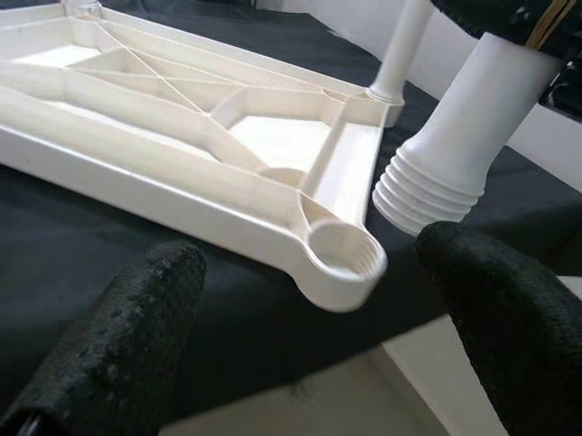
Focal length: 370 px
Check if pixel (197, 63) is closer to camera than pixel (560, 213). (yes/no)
no
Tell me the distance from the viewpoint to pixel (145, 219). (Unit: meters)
0.249 m
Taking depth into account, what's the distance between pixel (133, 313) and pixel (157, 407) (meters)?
0.019 m
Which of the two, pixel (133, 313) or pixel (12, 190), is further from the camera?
pixel (12, 190)
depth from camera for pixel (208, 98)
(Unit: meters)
0.409 m
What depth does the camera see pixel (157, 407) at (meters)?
0.068 m
